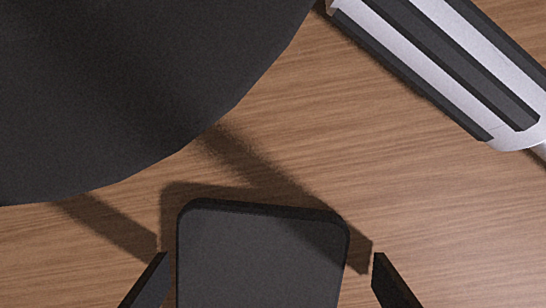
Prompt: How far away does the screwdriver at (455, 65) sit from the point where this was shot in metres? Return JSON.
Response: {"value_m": 0.069}

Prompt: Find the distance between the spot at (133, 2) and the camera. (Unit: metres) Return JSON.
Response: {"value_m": 0.084}

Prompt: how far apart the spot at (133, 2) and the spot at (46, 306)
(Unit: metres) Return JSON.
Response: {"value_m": 0.143}

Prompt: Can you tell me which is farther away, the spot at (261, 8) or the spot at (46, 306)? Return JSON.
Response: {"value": "spot at (46, 306)"}

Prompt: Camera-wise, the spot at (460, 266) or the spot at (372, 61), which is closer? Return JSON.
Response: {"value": "spot at (372, 61)"}

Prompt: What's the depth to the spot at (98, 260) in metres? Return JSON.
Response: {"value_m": 0.116}

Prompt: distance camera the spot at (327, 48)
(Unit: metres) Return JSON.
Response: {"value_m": 0.091}

